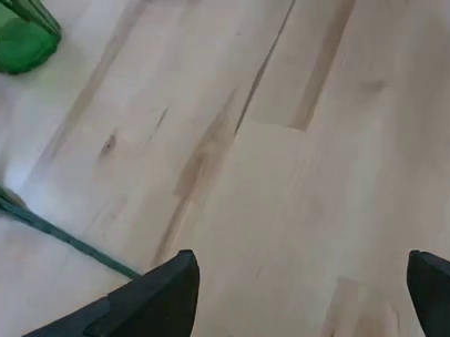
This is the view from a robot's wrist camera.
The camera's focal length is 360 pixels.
[request] A vertical line starts at the photo's centre and slides sideways. To cross the green vase before reaching a side edge, which way should it slide, left or right?
[reply] Left
[request] If I pad the canvas so the green vase ends up centred, which side needs the extra padding, left or right?
[reply] Left
